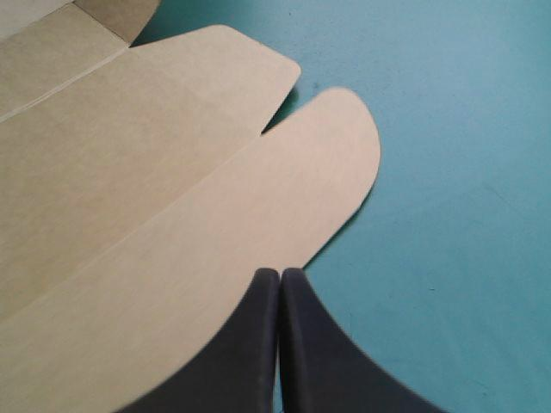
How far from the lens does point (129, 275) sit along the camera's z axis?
10.94 inches

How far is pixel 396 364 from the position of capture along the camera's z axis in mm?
246

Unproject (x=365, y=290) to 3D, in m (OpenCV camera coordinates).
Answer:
(0.059, 0.067, 0.276)

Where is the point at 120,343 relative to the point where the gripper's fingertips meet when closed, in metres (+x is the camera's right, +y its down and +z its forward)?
(-0.091, 0.060, 0.128)

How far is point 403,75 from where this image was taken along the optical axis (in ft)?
1.421

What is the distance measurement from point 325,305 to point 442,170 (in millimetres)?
157

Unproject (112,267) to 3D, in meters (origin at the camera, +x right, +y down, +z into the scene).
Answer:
(-0.107, 0.053, 0.282)

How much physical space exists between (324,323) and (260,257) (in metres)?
0.201

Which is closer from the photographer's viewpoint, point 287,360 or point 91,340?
point 287,360

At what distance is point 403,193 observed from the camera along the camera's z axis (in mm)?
331

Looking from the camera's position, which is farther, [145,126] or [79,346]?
[145,126]

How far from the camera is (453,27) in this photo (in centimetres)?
49.4

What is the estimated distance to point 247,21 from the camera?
0.503 m

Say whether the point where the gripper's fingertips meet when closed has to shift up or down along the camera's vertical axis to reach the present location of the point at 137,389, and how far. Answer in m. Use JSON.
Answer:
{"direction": "down", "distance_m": 0.079}

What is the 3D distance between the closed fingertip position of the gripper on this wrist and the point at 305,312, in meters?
0.031

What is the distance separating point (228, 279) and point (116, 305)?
7.0 cm

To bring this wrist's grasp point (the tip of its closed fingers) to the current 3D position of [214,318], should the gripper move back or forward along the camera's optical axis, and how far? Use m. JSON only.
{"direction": "forward", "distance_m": 0.138}

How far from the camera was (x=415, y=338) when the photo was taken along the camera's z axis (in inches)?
10.08

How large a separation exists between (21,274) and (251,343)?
25.6cm

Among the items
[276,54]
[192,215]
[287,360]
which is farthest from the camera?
[276,54]

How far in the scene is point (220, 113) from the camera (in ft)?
1.252

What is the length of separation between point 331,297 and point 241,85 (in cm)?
22.7

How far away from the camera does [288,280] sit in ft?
0.357

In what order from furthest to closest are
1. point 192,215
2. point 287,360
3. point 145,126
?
1. point 145,126
2. point 192,215
3. point 287,360

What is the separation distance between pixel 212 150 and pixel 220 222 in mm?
74

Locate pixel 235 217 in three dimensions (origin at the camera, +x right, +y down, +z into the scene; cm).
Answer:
(-2.9, 2.2, 30.9)

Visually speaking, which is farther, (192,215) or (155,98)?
(155,98)
